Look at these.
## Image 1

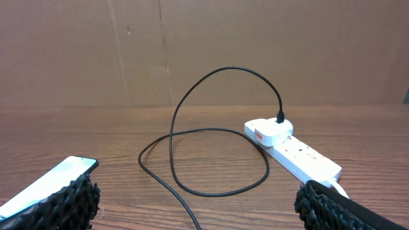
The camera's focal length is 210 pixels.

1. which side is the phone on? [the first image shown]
Left
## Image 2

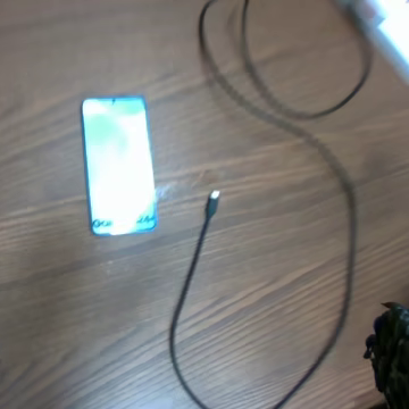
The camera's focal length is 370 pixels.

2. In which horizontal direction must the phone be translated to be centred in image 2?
Right
